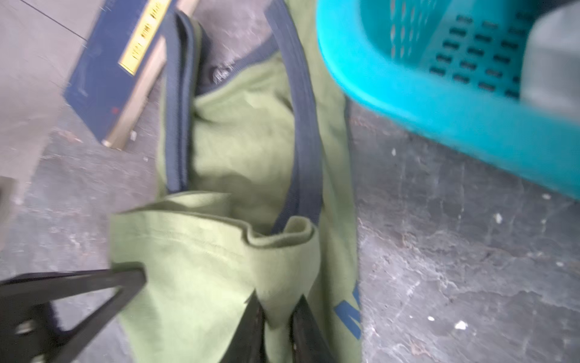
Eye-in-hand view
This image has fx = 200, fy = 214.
- Between the surface at (40, 57) and the surface at (479, 291), which is further from where the shot was taken?
a. the surface at (40, 57)
b. the surface at (479, 291)
- a.
- Between the surface at (379, 264) and the surface at (166, 151), which is further from where the shot was taken?
a. the surface at (166, 151)
b. the surface at (379, 264)
- a.
- Between the surface at (164, 191) and the surface at (431, 341), which is further from where the shot was taken?
a. the surface at (431, 341)
b. the surface at (164, 191)
- b.
